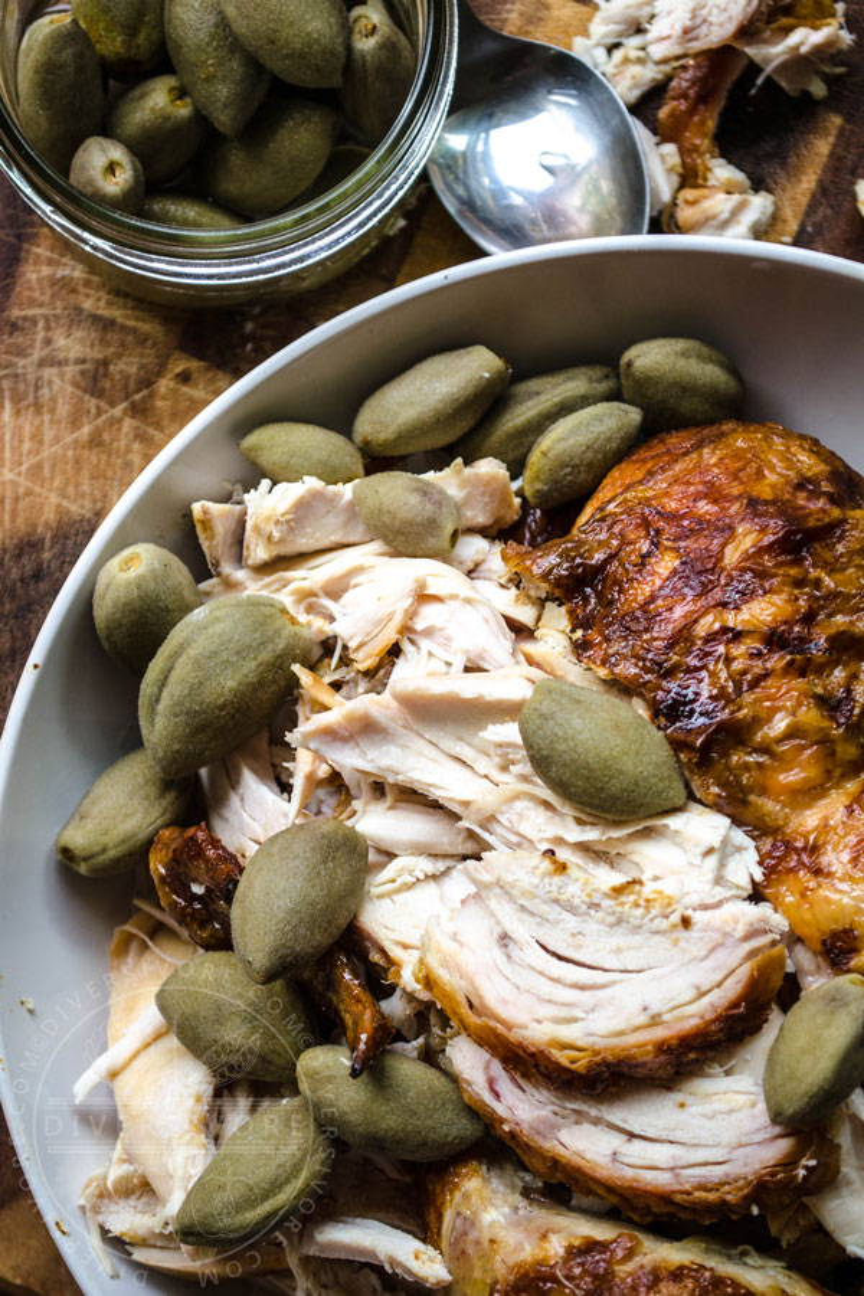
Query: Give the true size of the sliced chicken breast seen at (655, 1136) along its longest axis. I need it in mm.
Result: 67 mm end to end.
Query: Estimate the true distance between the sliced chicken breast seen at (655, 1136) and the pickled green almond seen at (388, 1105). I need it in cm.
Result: Roughly 4.9 cm.
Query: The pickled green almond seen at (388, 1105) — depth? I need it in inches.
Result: It's about 12.5 in away.
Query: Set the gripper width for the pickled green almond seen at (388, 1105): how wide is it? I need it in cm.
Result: Approximately 1.9 cm.
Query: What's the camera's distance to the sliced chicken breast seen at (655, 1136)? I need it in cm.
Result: Maybe 30.9 cm.
